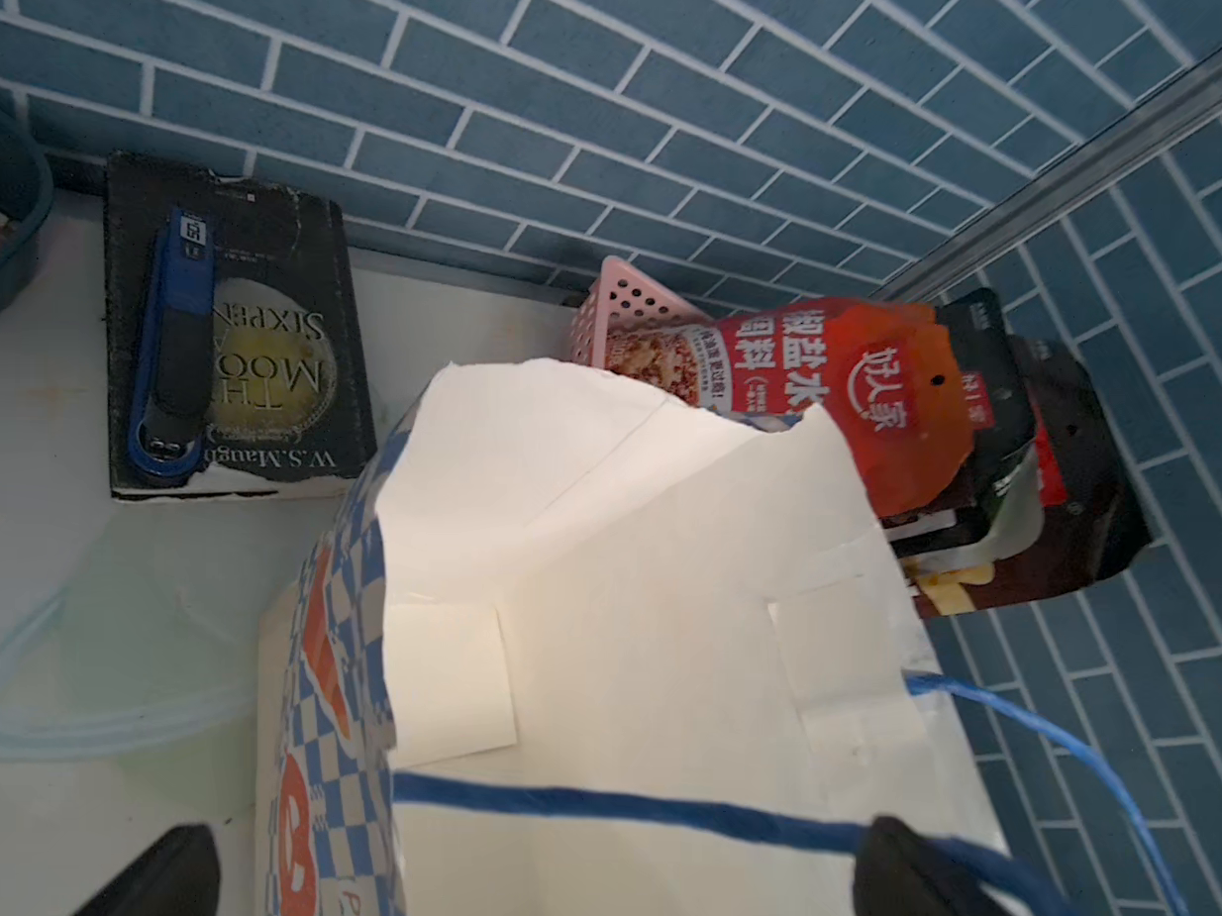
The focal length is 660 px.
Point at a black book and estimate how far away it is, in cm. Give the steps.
Pixel: (234, 352)
Opposite edges: (236, 179), (243, 494)
Apparent span = √((243 − 236)² + (494 − 179)²) = 315 px
Real span ≈ 20.8 cm
Distance from the camera = focal length × real span ÷ apparent span = 660 × 20.8 ÷ 315 = 43.6 cm
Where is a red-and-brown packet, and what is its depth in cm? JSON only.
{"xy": [855, 356], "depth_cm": 47.8}
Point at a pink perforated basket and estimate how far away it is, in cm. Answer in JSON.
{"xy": [630, 302], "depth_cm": 57.1}
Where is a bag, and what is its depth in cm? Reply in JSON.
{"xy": [603, 595], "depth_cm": 35.5}
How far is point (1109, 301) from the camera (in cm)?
62.4
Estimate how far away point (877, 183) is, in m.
0.610
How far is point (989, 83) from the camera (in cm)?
52.7
